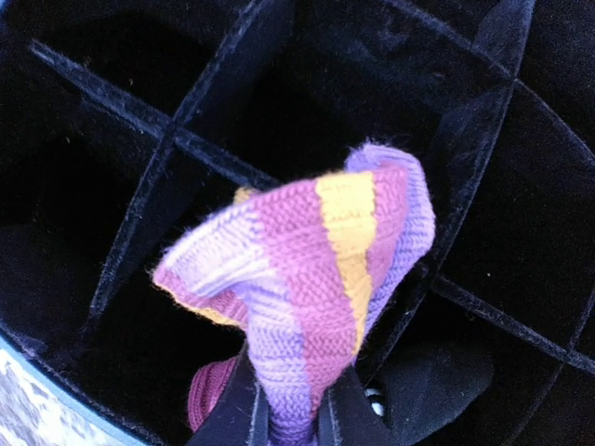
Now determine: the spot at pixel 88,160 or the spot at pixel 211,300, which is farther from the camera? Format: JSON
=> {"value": "spot at pixel 88,160"}
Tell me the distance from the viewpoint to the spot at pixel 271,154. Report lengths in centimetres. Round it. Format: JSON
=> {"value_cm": 15}
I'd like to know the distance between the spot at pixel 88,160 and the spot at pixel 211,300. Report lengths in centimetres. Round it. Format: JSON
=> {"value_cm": 13}
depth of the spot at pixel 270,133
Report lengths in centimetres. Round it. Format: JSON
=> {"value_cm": 15}
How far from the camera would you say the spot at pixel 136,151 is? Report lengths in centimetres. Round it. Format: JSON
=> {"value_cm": 15}
